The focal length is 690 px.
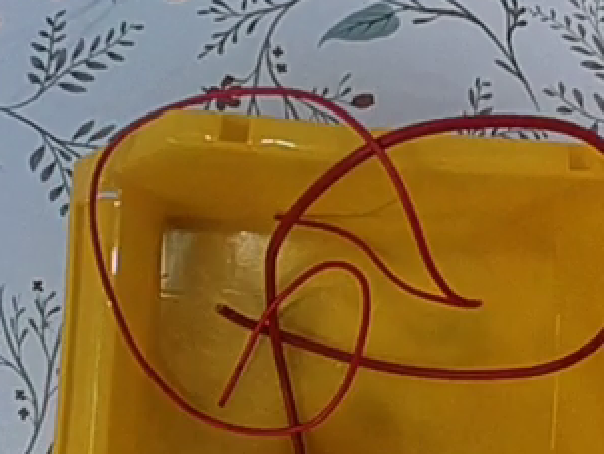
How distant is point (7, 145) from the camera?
241 millimetres

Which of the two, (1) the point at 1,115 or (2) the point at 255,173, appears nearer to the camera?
(2) the point at 255,173

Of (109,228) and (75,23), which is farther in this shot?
(75,23)

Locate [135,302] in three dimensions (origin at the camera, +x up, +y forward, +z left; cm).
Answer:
(-2.4, 20.8, 5.1)

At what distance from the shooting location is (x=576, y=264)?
21.6 centimetres

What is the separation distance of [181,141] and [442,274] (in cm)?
11.1

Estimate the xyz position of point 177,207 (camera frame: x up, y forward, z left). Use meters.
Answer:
(0.006, 0.225, 0.041)

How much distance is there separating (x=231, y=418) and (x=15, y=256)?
0.097 m

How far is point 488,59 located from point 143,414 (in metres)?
0.181

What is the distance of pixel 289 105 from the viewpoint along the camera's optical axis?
9.75 inches

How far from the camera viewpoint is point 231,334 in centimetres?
23.0

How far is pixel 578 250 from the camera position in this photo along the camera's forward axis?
0.210m

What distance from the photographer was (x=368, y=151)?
0.159 m

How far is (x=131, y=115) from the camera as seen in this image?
0.245 metres

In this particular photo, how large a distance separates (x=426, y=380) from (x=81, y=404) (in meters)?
0.114

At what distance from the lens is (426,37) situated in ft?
0.836

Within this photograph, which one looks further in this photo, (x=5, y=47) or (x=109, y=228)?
(x=5, y=47)

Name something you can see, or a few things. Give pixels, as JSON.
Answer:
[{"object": "red wire", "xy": [476, 372]}]
